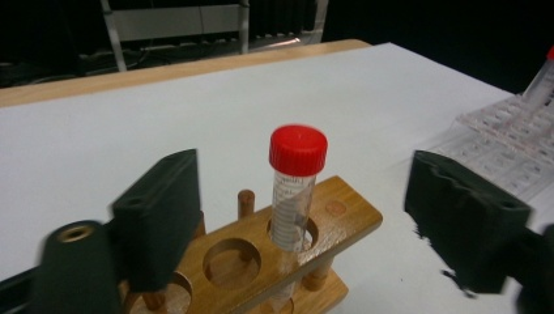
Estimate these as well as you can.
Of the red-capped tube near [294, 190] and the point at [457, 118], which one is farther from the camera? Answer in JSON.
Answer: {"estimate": "point at [457, 118]"}
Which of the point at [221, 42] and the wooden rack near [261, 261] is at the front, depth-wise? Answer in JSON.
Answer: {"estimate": "wooden rack near [261, 261]"}
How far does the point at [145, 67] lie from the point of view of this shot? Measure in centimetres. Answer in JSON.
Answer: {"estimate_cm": 179.8}
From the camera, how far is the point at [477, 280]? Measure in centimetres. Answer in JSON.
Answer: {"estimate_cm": 6.9}
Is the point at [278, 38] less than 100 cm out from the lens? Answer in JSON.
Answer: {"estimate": false}
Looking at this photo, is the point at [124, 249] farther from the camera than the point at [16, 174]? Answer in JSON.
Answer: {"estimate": false}
